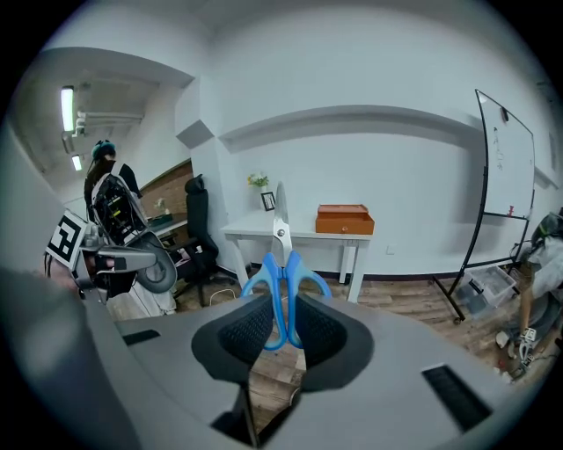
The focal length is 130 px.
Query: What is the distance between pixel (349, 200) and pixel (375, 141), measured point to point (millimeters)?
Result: Looks like 384 millimeters.
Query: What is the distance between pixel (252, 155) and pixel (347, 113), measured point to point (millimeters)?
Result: Looks like 642 millimeters.
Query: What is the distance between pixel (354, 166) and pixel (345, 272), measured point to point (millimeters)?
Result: Looks like 859 millimeters.
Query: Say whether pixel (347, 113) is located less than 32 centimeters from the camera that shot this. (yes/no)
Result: No.
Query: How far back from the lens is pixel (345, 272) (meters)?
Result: Roughly 1.062 meters from the viewpoint.
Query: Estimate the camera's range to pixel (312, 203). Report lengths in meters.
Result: It's about 0.841 meters away.
